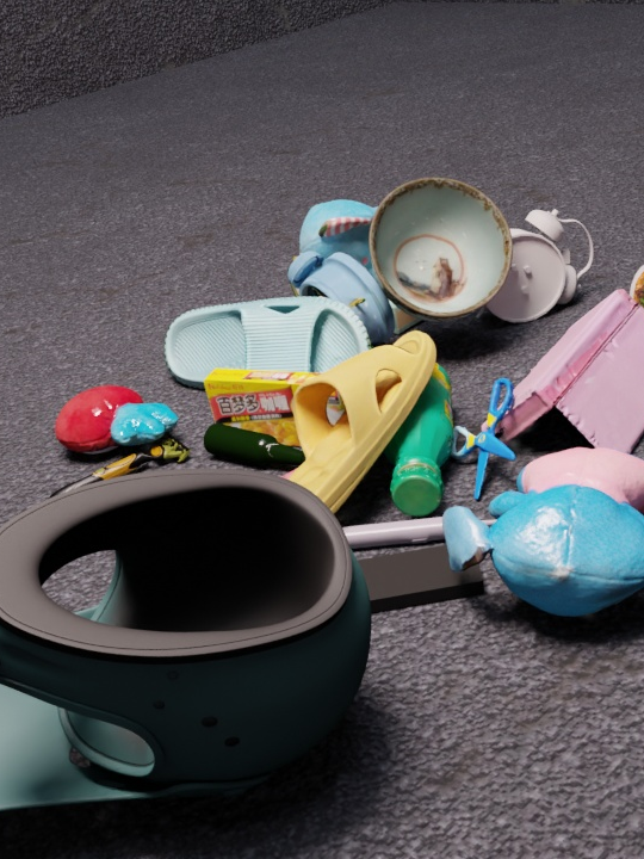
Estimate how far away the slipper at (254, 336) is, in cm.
119.3
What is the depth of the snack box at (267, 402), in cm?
109.6
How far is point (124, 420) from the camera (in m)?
1.106
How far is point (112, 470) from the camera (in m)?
1.076
